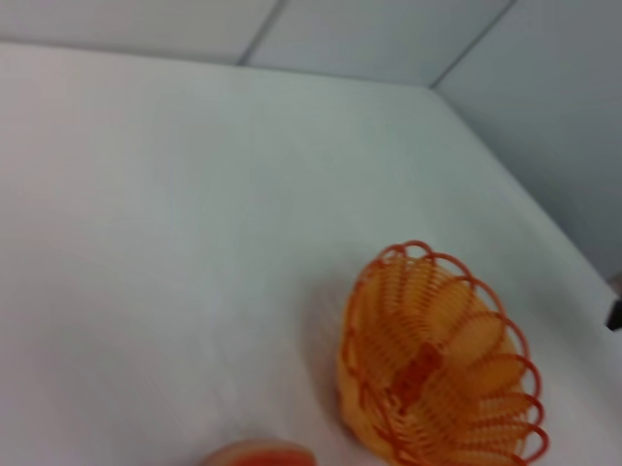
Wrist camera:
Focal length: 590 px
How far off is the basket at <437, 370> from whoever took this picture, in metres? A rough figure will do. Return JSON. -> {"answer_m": 0.37}
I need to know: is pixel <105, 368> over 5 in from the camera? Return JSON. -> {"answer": true}
